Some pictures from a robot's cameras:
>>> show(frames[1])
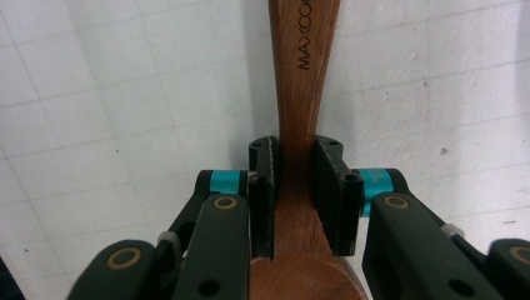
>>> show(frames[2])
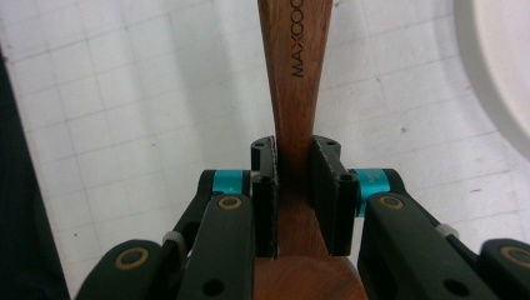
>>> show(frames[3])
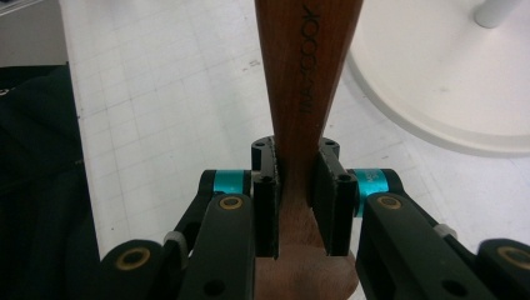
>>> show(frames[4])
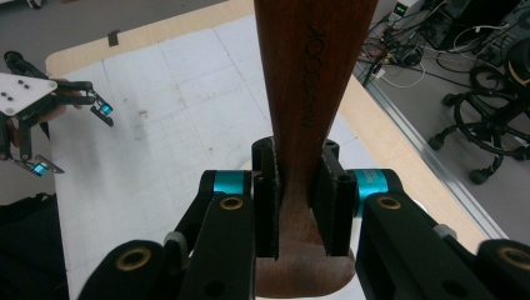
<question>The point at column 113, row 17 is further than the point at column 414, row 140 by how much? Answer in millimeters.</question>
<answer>333</answer>
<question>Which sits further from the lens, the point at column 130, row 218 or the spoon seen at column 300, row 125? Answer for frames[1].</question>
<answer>point at column 130, row 218</answer>
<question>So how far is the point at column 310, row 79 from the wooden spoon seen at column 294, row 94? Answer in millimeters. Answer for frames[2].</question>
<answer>6</answer>
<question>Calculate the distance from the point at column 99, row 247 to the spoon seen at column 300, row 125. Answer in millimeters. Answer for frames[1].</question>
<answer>109</answer>
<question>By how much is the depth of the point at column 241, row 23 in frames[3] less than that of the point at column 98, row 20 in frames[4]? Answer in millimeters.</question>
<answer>1308</answer>
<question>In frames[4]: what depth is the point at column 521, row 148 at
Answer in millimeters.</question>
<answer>1133</answer>
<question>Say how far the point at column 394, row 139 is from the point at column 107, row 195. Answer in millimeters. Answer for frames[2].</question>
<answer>154</answer>
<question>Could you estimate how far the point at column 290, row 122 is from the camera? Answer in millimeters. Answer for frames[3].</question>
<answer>76</answer>
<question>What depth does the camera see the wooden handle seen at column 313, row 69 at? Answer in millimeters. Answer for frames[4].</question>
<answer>62</answer>
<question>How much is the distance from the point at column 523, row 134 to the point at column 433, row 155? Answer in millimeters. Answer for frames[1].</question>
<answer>33</answer>
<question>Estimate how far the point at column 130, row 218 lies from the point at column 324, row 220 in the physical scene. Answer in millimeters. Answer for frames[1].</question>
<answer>85</answer>
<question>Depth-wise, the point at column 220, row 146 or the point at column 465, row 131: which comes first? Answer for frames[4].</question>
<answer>point at column 220, row 146</answer>
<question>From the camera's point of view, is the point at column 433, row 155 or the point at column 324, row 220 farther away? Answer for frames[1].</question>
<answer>point at column 433, row 155</answer>
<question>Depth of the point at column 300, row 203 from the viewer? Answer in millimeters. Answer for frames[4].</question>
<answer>100</answer>
